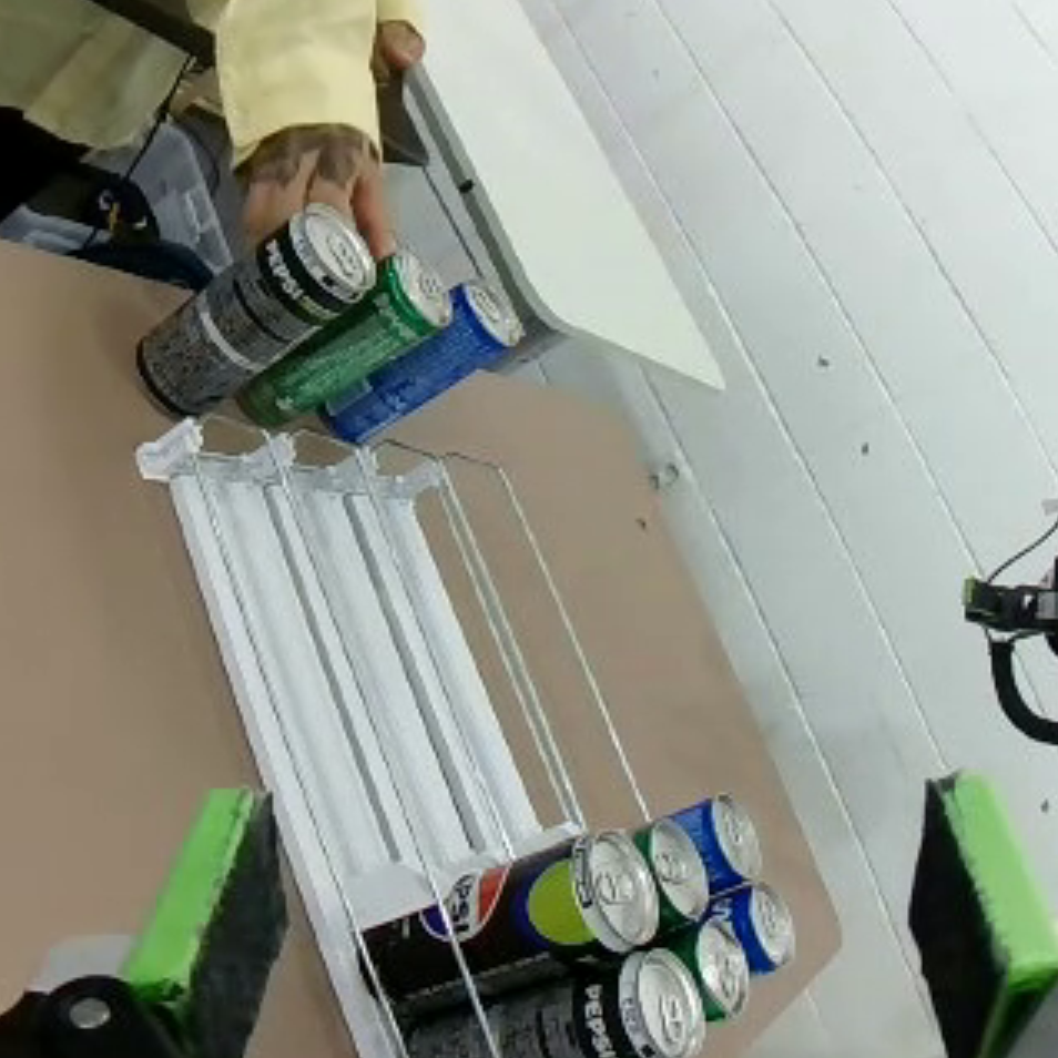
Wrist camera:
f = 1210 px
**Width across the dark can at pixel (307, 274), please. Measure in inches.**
roughly 2.1 inches

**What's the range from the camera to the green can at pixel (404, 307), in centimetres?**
Depth: 67.2 centimetres.

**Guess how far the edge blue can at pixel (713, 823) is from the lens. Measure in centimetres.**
It's about 60.7 centimetres away.

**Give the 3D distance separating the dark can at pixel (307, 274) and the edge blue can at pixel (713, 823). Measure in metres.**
My estimate is 0.358 metres.

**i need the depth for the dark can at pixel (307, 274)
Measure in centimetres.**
Its depth is about 60.0 centimetres.

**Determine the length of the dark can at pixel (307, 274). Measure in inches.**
Estimated 5.6 inches.

